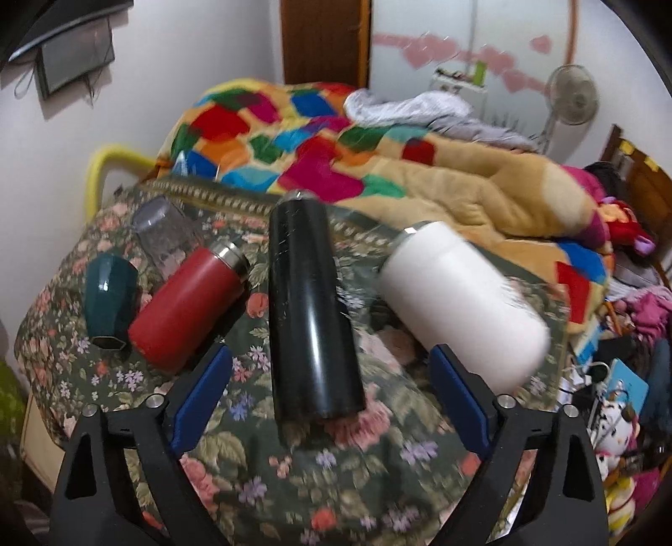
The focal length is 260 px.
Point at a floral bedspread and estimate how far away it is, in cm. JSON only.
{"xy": [381, 476], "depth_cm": 15.5}
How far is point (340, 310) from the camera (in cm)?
18.3
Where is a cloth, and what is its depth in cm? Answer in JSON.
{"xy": [362, 107], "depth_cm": 75.3}
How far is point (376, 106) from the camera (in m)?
0.74
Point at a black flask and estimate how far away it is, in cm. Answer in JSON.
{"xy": [313, 355], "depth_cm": 15.6}
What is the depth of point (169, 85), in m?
1.04
